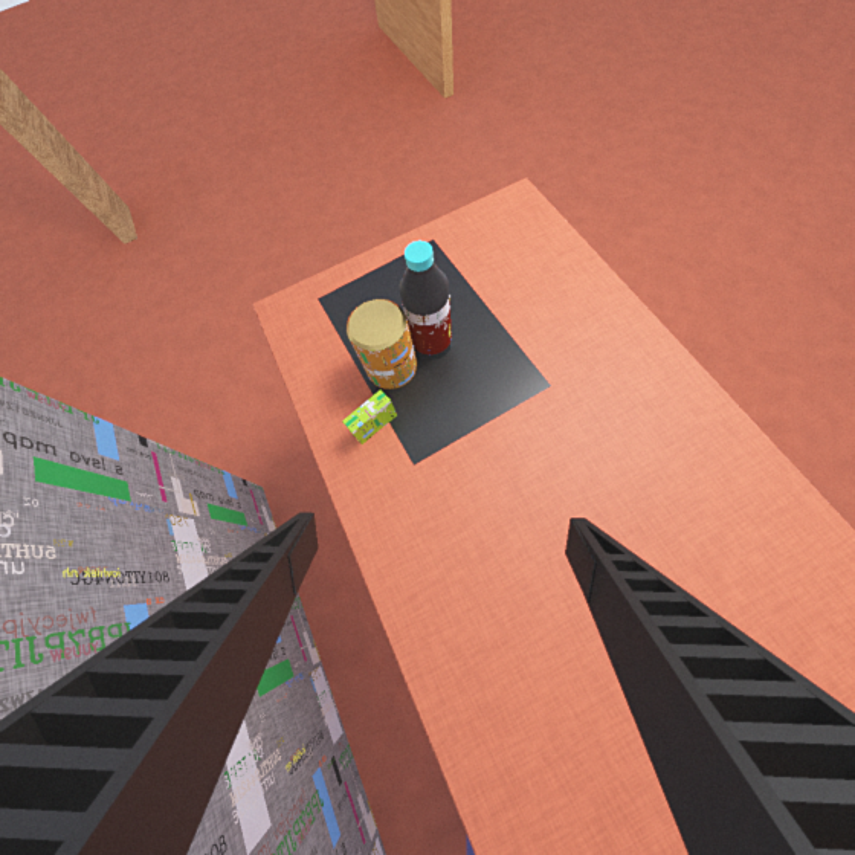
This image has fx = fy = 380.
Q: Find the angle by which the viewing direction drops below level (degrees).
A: 68
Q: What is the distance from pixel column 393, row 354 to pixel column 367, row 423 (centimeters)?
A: 9.3
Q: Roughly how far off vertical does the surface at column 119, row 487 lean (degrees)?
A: 0
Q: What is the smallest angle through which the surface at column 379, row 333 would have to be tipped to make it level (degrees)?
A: 0
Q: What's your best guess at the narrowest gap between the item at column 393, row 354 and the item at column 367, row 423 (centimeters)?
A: 2.4
